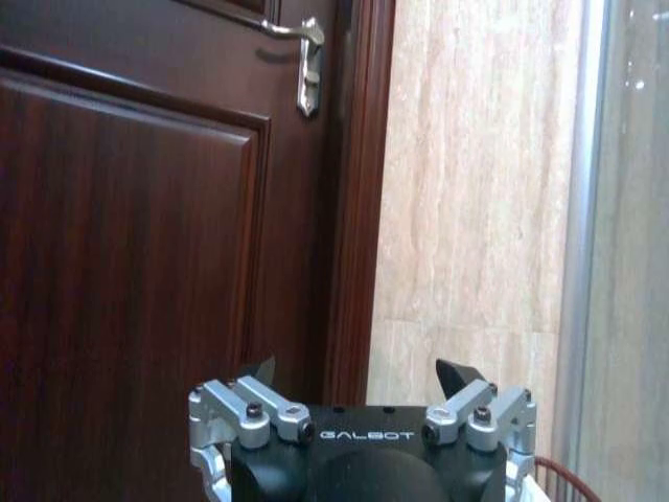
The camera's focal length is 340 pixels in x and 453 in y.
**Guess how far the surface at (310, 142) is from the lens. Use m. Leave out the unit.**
0.683

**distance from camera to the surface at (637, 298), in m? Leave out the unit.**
0.877

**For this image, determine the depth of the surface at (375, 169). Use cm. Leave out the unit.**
60.7

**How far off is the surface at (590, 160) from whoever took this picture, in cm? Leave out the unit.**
77.5

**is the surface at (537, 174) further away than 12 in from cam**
yes

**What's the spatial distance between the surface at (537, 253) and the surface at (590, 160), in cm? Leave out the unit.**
20.3

